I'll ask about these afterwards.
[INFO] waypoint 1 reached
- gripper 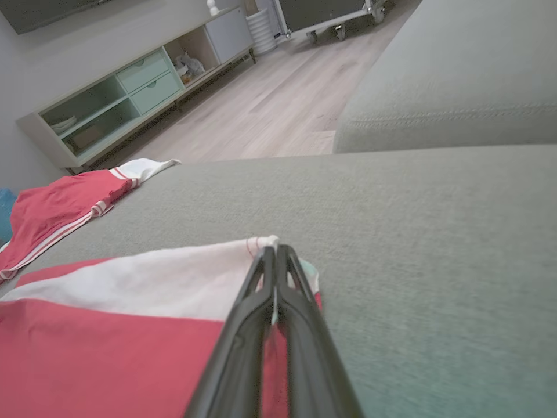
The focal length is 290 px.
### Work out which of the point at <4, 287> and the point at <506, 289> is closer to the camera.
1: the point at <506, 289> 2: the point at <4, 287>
1

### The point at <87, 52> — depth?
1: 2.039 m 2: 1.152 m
1

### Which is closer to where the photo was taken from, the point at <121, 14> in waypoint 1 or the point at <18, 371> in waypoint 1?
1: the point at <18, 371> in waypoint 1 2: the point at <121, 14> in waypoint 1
1

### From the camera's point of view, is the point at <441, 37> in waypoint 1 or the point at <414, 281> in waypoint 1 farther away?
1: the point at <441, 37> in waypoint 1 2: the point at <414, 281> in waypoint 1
1

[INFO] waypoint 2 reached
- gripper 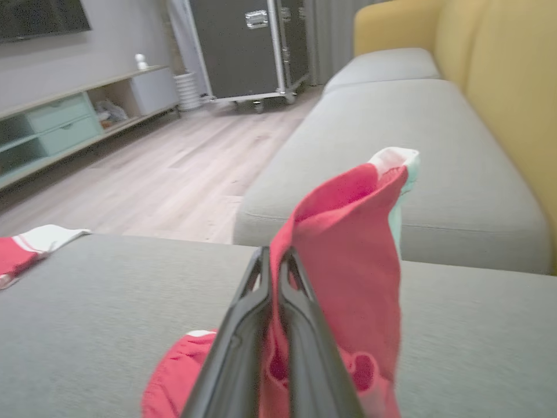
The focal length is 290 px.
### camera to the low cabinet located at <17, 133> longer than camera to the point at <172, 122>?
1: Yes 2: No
2

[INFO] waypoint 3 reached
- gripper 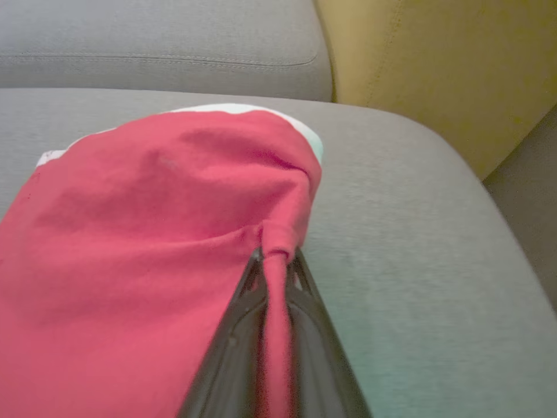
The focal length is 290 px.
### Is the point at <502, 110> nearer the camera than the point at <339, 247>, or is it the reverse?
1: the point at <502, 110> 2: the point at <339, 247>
2

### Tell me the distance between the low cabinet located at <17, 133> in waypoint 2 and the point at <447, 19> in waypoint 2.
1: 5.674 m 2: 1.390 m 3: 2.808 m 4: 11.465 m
3

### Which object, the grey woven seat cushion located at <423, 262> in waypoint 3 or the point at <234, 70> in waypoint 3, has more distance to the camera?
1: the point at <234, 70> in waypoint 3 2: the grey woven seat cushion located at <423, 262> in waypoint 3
1

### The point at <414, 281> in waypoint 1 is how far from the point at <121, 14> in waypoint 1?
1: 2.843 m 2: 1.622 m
1

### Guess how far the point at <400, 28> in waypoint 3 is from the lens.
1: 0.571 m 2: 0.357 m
2

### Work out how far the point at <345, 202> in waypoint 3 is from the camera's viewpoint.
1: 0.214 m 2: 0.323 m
1

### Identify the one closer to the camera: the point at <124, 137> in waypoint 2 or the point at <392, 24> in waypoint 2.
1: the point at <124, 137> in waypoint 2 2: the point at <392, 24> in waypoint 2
2

